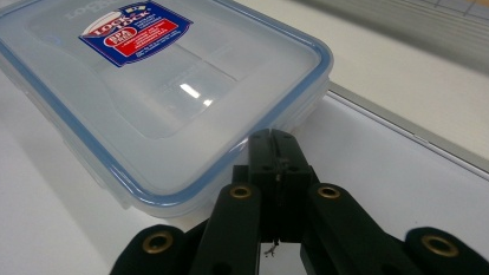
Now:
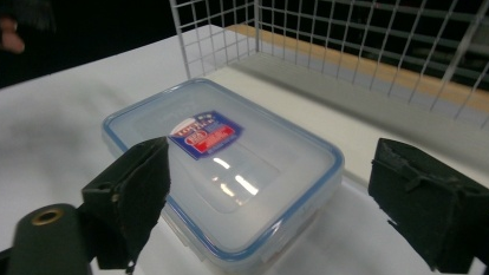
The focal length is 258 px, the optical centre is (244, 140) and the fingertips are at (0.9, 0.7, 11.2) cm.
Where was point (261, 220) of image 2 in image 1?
[211, 145]
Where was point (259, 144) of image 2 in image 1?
[212, 42]
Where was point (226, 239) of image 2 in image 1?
[158, 175]
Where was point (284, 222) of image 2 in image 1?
[246, 146]
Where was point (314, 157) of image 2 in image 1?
[291, 56]
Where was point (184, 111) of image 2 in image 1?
[107, 3]
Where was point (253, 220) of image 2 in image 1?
[200, 146]
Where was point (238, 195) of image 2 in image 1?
[178, 111]
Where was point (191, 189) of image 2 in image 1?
[110, 108]
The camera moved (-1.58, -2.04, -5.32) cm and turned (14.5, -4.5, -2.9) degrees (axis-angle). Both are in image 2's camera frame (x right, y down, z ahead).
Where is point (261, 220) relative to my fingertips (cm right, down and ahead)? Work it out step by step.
In image 1: (211, 145)
Lens distortion: small
With the camera's turn undone = (211, 145) rotated by (-14.5, 4.5, 2.9) degrees = (229, 211)
Shift in x = 229 - 261 = -32 px
Pixels from centre = 229 - 244 = -15 px
Depth = (focal length × move right - pixels from centre × move ahead) / shift = (258 × (-1.58) - (-15) × (-5.32)) / (-32) = (-407.64 - 79.8) / (-32) = -487.44 / (-32) = 15.2 cm
Right of the camera = (x - centre x) × depth / focal length = (261 - 244) × 15.2 / 258 = 1.0 cm
Down from the camera = (y - centre y) × depth / focal length = (220 - 140) × 15.2 / 258 = 4.7 cm
Offset = (right, down, depth) - fingertips = (1.0, 4.7, 15.2) - (0.9, 0.7, 11.2) = (0.1, 4.0, 4.0) cm
Between the fingers? no
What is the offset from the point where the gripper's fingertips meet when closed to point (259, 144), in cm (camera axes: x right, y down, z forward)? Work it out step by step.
In image 1: (212, 42)
Lens distortion: small
With the camera's turn undone = (212, 42) rotated by (-14.5, 4.5, 2.9) degrees = (237, 111)
Shift in y = 111 - 144 = -33 px
Pixels from centre = 111 - 140 = -29 px
Depth = (focal length × move down - pixels from centre × move ahead) / shift = (258 × (-2.04) - (-29) × (-5.32)) / (-33) = (-526.32 - 154.28) / (-33) = -680.6 / (-33) = 20.6 cm
Right of the camera = (x - centre x) × depth / focal length = (259 - 244) × 20.6 / 258 = 1.2 cm
Down from the camera = (y - centre y) × depth / focal length = (144 - 140) × 20.6 / 258 = 0.3 cm
Offset = (right, down, depth) - fingertips = (1.2, 0.3, 20.6) - (0.9, 0.7, 11.2) = (0.3, -0.4, 9.4) cm
Between the fingers? no
